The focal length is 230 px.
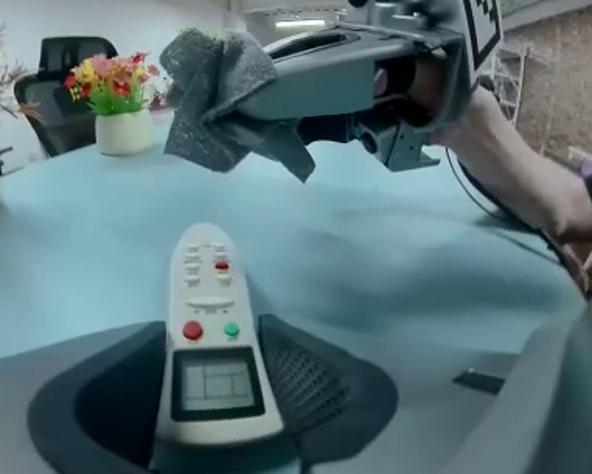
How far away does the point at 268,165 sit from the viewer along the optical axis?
1.097 ft

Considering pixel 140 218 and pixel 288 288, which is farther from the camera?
pixel 140 218

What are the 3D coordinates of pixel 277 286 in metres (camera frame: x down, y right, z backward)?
(0.032, -0.011, -0.156)

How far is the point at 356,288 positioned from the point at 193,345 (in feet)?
0.355

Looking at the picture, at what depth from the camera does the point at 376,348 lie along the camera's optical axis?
5.08 inches

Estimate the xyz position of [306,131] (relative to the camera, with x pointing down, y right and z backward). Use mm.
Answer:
(-79, 11, -172)

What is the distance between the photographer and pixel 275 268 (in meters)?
0.169

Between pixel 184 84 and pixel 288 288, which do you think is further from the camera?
pixel 288 288

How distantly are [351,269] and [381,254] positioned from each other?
36mm

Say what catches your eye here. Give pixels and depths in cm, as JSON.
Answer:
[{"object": "remote control", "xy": [213, 334], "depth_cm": 10.7}, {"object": "cloth", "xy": [216, 101], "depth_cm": 9.2}]

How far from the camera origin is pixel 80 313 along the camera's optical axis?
10.4 cm

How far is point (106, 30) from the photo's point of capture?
64.02 inches

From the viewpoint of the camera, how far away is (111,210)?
0.633ft

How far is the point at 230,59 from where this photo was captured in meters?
0.085

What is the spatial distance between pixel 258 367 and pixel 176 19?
4.752m

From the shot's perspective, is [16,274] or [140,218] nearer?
[16,274]

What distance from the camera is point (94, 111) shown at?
0.284m

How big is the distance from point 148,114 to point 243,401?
0.472 metres
